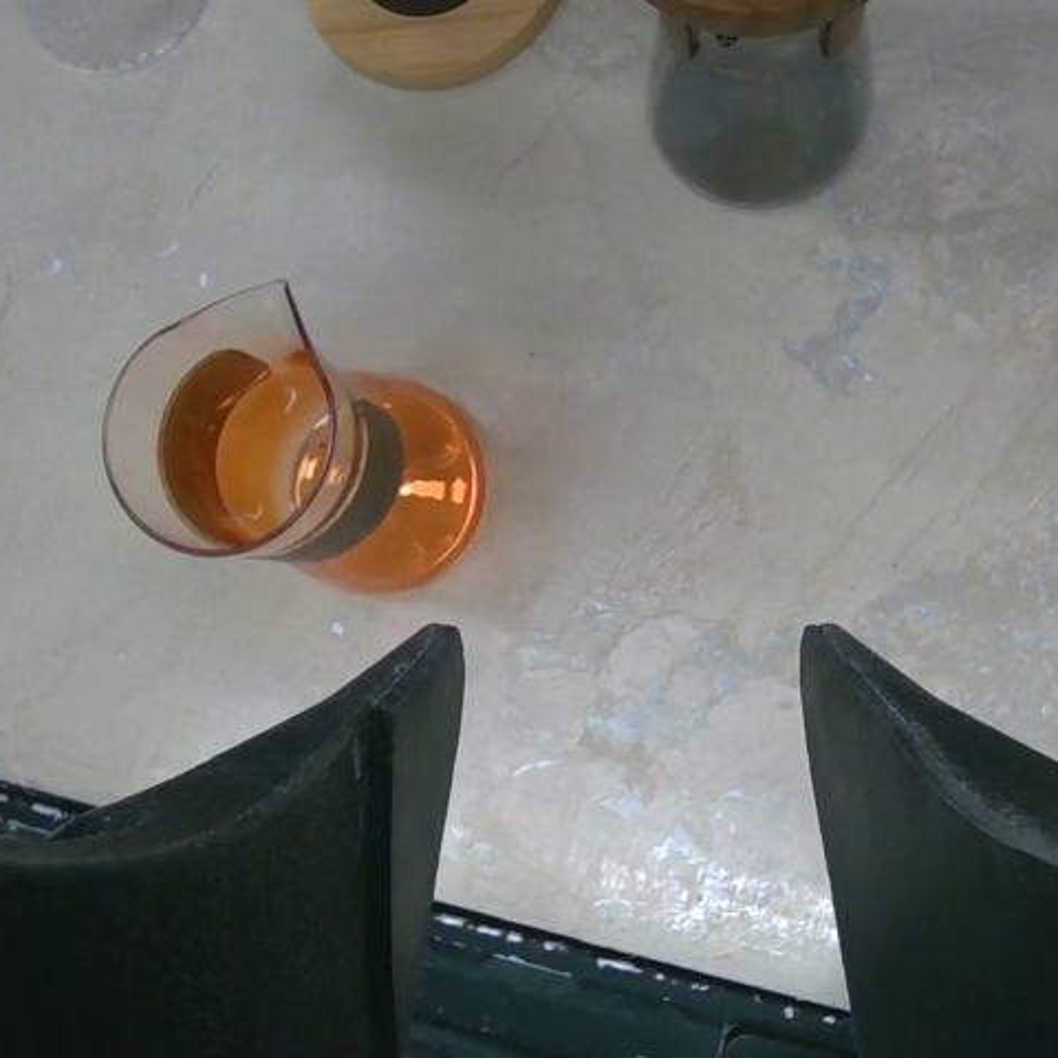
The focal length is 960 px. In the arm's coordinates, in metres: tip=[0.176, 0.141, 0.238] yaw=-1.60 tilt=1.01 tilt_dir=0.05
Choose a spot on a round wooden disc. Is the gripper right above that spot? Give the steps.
Round wooden disc: at (444, 49)
Spot straight below the gripper: (712, 646)
Gap right in the picture ≈ -0.108 m
Gap up in the picture ≈ 0.249 m
Picture right, in the arm's axes = (cos(yaw), sin(yaw)) = (cos(-1.60), sin(-1.60)) = (-0.029, -1.000)
Picture up, in the arm's axes = (-sin(yaw), cos(yaw)) = (1.000, -0.029)
Move = gap right × picture right + gap up × picture up = -0.108 × (-0.029, -1.000) + 0.249 × (1.000, -0.029) = (0.252, 0.101) m
Goal = tip + move = (0.176, 0.141) + (0.252, 0.101) = (0.428, 0.242) m
Length of the move = √(0.252² + 0.101²) = 0.271 m
Lined up (within 0.02 m)? 0.271 ≥ 0.02, so no
